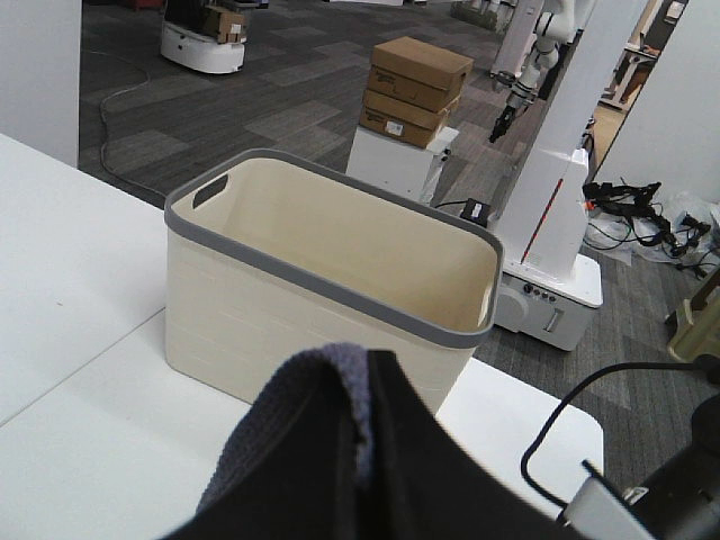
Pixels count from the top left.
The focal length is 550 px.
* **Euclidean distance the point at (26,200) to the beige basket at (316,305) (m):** 0.60
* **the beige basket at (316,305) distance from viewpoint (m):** 0.55
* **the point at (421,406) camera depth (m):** 0.09
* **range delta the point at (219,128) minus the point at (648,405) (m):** 1.18
